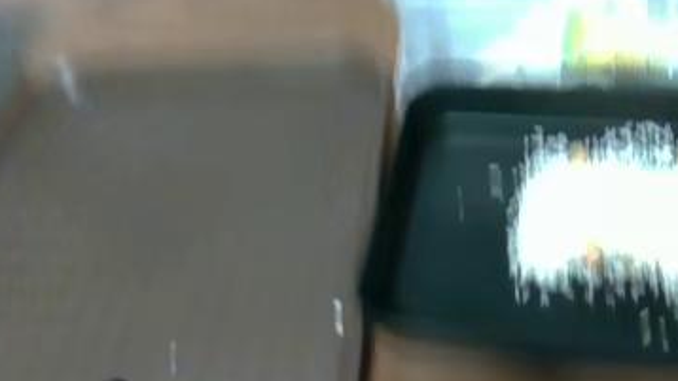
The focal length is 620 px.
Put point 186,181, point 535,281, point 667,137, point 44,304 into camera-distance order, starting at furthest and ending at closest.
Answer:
1. point 186,181
2. point 44,304
3. point 667,137
4. point 535,281

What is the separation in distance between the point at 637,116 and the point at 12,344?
15.88 inches

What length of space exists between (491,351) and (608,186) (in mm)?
128

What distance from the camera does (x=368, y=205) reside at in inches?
15.30

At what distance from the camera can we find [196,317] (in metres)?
0.366

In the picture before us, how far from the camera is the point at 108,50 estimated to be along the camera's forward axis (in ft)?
1.823

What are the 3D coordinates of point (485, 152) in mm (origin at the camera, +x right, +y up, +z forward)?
(97, 25, 395)

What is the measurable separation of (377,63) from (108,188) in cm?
20.9

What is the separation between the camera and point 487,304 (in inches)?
12.93

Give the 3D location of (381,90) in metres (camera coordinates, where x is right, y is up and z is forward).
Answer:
(0.033, 0.073, 0.451)

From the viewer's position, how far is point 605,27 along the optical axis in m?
0.381

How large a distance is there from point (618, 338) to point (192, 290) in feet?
0.796

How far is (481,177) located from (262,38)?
23.6cm

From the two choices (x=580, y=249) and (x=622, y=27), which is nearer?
(x=580, y=249)

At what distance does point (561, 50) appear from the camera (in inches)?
15.90

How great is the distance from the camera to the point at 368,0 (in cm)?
53.0

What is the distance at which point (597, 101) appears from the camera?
1.254 feet

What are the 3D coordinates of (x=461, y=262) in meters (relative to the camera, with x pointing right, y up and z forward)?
(0.071, -0.042, 0.349)

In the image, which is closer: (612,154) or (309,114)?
(612,154)

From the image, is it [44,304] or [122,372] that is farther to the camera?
[44,304]

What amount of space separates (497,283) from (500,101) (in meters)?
0.133

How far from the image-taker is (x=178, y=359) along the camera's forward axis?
351 millimetres

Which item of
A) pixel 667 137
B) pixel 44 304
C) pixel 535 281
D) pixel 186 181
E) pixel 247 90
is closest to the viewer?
pixel 535 281
